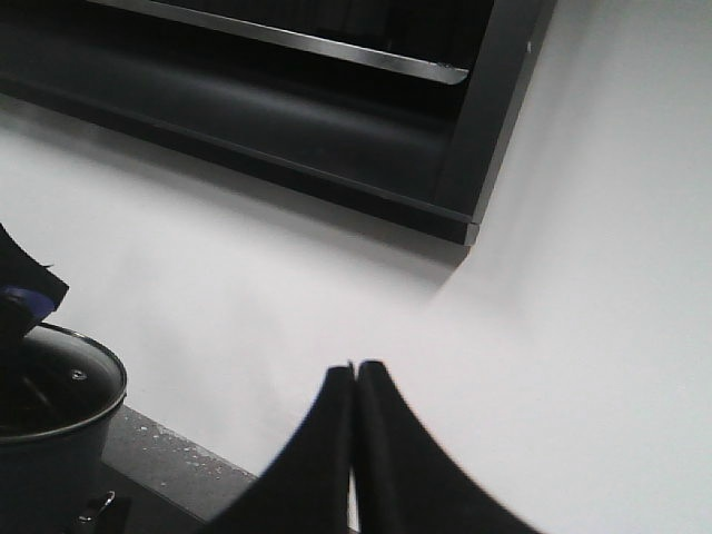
**Question:** How far is the dark range hood seen at (334, 100) from where the picture was taken in inches? Just the number.
**Answer:** 19.4

**Question:** How far into the scene is the pot seen at (45, 445), counting from the camera in inches? Just the number.
**Answer:** 11.6

**Question:** Do you think point (413, 221) or point (82, 243) is closer to the camera?
**Answer:** point (413, 221)

